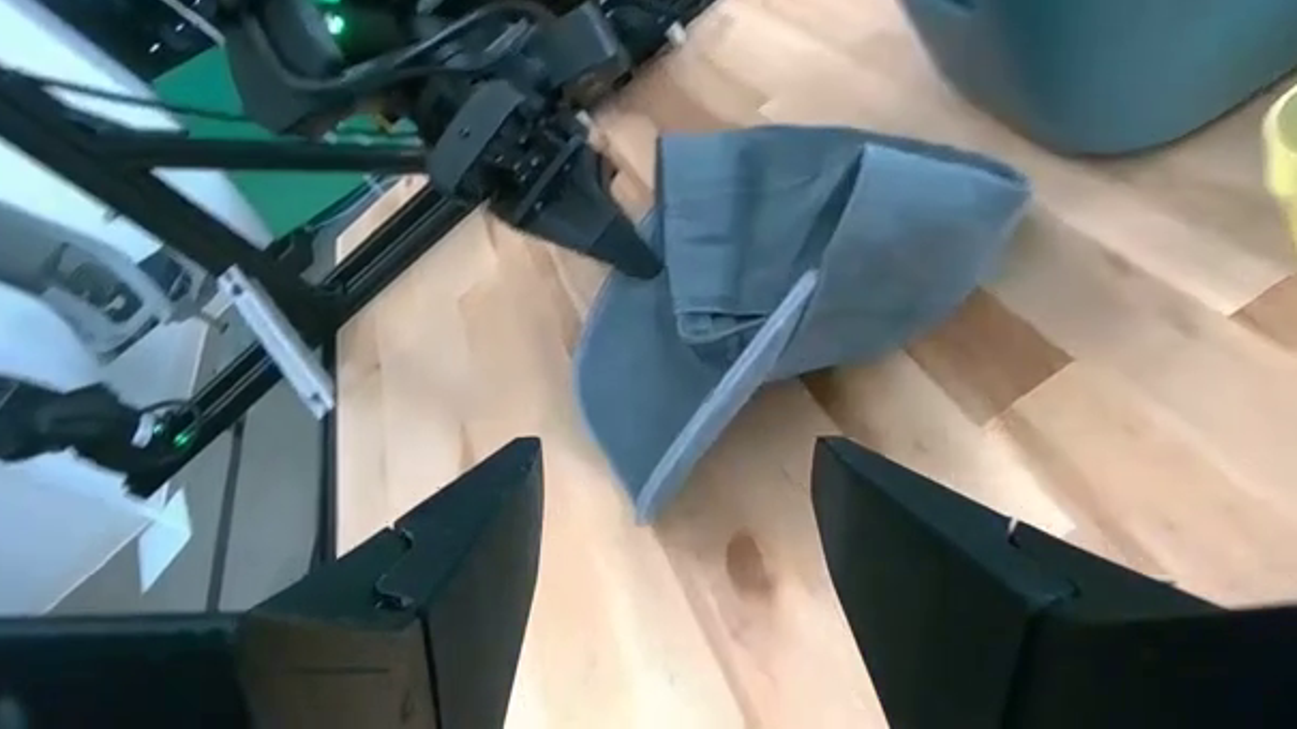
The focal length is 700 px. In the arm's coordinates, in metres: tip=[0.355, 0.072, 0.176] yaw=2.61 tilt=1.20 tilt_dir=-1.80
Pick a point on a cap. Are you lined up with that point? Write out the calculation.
Cap: at (804, 279)
Going straight down, the gripper lands at: (1011, 716)
Error right in the image ≈ -0.006 m
Error up in the image ≈ 0.138 m
Image right, in the arm's axes = (cos(yaw), sin(yaw)) = (cos(2.61), sin(2.61)) = (-0.862, 0.507)
Image up, in the arm's axes = (-sin(yaw), cos(yaw)) = (-0.507, -0.862)
Move = error right · image right + error up · image up = -0.006 · (-0.862, 0.507) + 0.138 · (-0.507, -0.862) = (-0.065, -0.122) m
New position = tip + move = (0.355, 0.072) + (-0.065, -0.122) = (0.290, -0.050) m
Length of the move = √((-0.065)² + (-0.122)²) = 0.138 m
Lined up (within 0.02 m)? 0.138 ≥ 0.02, so no
